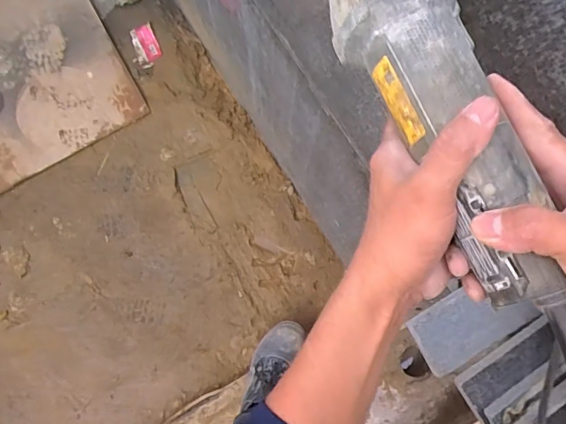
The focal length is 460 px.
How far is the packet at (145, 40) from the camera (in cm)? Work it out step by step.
Edge pixels: (138, 26), (153, 63)
True span ≈ 11.9 cm
Span in the image = √((153 - 138)² + (63 - 26)²) = 40 px
Depth = focal length × true span / span in the image = 460 × 11.9 / 40 = 136.8 cm
